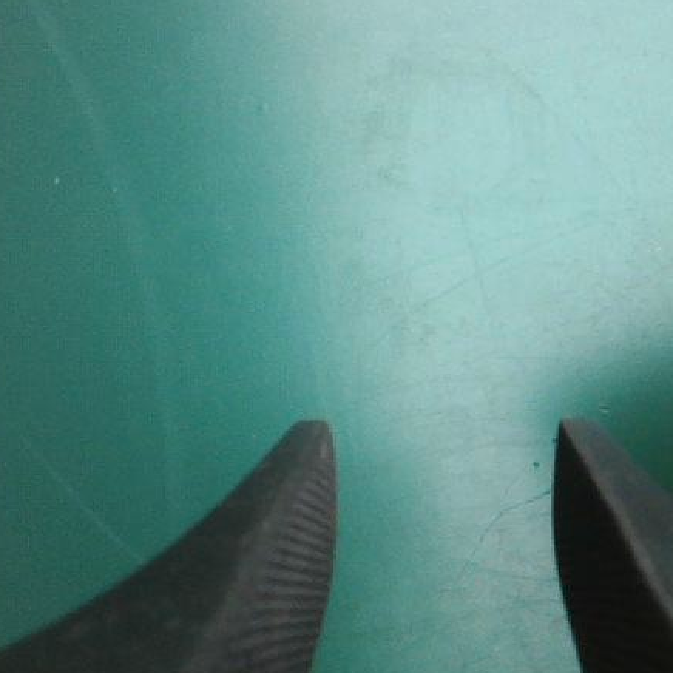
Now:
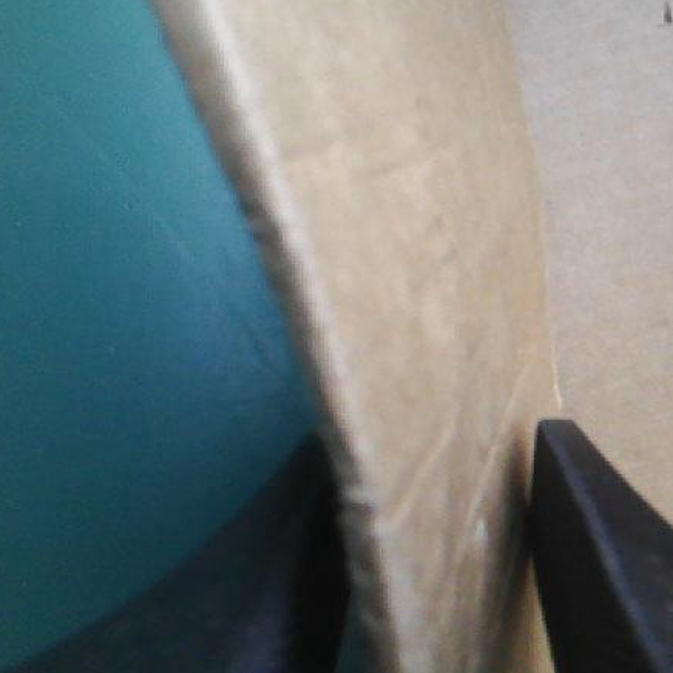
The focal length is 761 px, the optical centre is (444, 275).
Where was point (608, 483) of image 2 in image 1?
on the gripper
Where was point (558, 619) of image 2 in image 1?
on the gripper
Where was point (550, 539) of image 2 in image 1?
on the gripper
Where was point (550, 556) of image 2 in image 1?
on the gripper
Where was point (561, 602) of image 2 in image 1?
on the gripper
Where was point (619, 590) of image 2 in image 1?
on the gripper
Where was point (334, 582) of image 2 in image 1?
on the gripper
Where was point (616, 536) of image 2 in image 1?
on the gripper
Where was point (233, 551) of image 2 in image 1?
on the gripper
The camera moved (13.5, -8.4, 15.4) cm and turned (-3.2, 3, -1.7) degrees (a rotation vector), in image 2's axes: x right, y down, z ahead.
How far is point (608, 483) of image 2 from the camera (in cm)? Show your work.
Match in image 1: it moves with the camera, so can't triangulate
Estimated depth ≈ 9.5 cm
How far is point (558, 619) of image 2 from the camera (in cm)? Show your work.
Match in image 1: it moves with the camera, so can't triangulate
Estimated depth ≈ 10.1 cm
